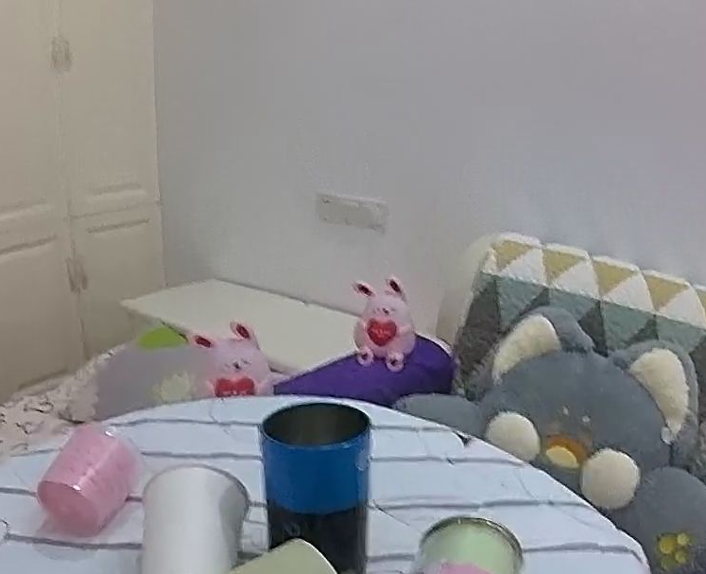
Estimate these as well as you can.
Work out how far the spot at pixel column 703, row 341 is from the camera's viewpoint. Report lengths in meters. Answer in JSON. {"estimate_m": 0.891}
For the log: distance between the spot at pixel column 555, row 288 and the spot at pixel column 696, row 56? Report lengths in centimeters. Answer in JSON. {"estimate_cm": 58.0}
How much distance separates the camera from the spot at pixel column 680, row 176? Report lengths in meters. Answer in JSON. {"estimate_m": 1.028}
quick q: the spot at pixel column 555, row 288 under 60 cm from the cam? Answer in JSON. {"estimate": false}
